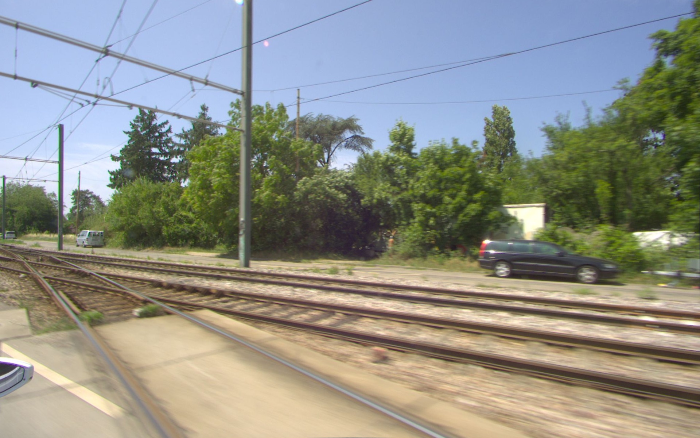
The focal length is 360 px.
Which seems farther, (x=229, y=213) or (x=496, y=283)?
(x=229, y=213)

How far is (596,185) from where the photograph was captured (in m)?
17.6

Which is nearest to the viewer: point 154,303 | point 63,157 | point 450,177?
point 154,303

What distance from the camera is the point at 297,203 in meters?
25.2

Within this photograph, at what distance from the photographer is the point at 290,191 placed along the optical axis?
77.6ft

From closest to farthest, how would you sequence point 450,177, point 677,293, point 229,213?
point 677,293, point 450,177, point 229,213

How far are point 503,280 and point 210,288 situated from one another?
10042 millimetres

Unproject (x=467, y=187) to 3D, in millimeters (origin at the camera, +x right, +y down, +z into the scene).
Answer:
(5684, -1776, 17376)

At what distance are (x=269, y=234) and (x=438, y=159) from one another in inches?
485

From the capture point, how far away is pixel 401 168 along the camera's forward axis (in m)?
22.1

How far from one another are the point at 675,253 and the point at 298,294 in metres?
14.7

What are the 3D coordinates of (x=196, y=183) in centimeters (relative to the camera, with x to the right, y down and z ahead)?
(-1054, -280, 2446)

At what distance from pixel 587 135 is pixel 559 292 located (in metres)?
11.3

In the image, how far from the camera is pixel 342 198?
918 inches

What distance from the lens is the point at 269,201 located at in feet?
72.3

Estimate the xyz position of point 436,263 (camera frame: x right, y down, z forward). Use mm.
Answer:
(4406, 1837, 18274)

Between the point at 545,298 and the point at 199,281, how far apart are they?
10.1 metres

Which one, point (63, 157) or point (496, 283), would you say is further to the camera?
point (63, 157)

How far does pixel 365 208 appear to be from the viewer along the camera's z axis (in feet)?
89.7

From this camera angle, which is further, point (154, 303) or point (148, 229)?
point (148, 229)

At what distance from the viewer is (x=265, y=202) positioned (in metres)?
23.0

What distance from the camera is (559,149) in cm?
1953

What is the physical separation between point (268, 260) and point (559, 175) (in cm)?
1657
